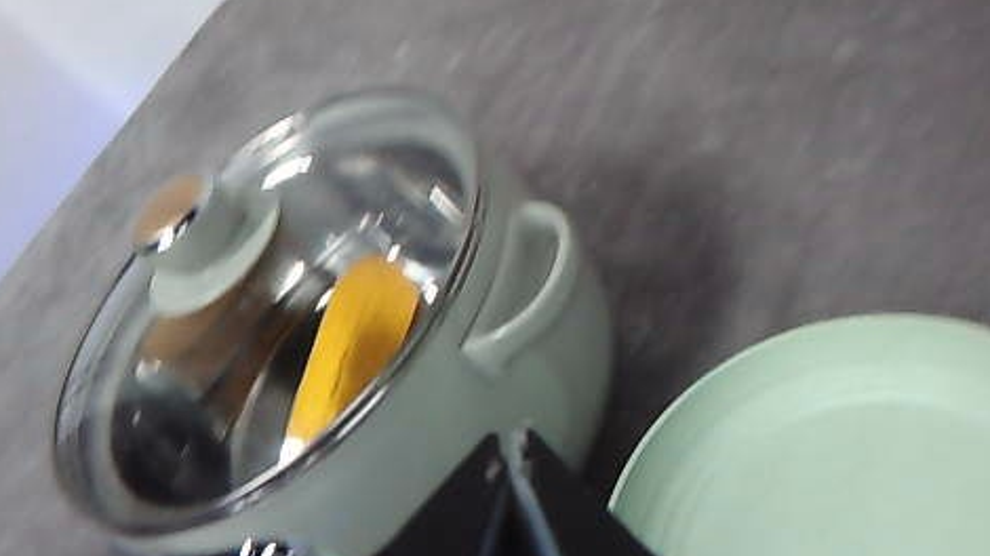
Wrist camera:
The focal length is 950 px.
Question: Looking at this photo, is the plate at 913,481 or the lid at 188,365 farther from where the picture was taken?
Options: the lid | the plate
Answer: the lid

